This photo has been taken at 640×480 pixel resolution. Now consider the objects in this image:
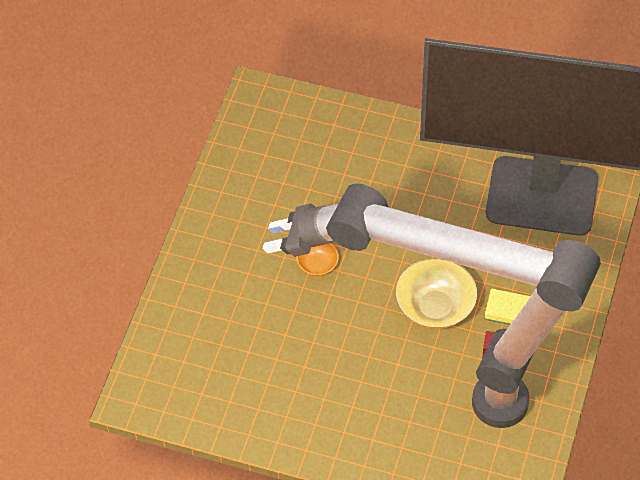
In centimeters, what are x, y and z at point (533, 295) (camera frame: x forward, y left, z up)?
(347.8, -37.4, -9.7)

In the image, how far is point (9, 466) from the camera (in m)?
4.790

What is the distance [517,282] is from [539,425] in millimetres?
326

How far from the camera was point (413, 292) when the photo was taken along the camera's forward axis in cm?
399.0

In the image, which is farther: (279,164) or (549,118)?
(279,164)

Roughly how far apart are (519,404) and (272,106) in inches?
35.10

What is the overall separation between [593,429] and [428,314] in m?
1.011

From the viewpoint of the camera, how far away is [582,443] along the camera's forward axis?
15.751 ft

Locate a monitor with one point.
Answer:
(534, 124)

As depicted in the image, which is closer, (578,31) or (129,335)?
(129,335)

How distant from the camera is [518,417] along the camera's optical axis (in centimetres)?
381.3

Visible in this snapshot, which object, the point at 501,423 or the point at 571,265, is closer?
the point at 571,265

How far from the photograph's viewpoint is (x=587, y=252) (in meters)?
3.377

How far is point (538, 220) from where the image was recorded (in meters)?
4.081

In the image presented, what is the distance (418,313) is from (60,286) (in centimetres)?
139.3

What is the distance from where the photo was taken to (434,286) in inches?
157.62

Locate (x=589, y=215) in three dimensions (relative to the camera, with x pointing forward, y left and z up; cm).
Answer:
(408.6, -55.4, 5.0)

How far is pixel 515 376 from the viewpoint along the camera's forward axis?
3675mm

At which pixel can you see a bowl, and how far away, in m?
[436, 293], 3.996 m
